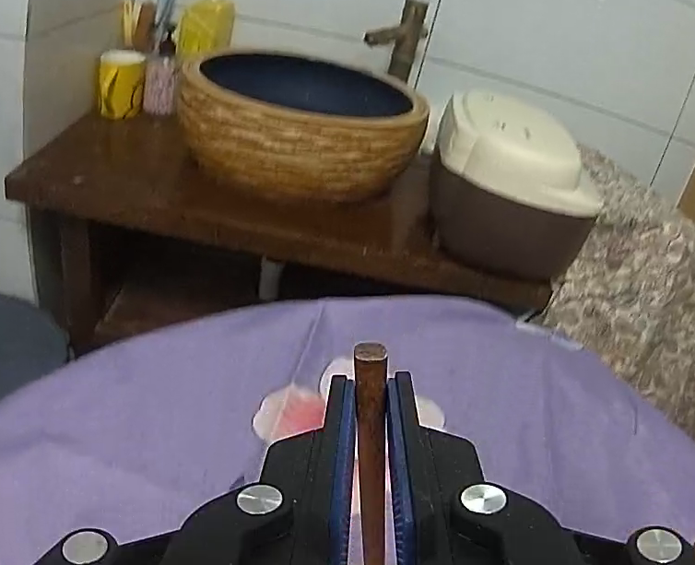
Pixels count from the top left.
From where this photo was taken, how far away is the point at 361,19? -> 99.1 cm
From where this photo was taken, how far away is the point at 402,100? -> 87.0 cm
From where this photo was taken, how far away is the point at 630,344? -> 75.4 cm
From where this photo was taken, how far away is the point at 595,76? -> 102.8 cm
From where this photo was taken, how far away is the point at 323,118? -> 68.1 cm
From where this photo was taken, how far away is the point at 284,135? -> 67.9 cm
